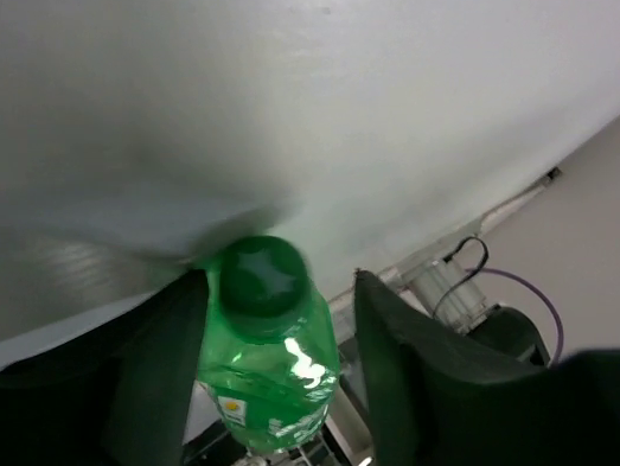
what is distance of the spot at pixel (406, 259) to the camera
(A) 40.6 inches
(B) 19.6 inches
(B)
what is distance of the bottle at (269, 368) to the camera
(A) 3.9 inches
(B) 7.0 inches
(B)
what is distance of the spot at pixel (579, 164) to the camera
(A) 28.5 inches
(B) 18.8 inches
(A)
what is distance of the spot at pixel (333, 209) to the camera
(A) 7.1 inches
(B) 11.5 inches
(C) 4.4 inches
(A)
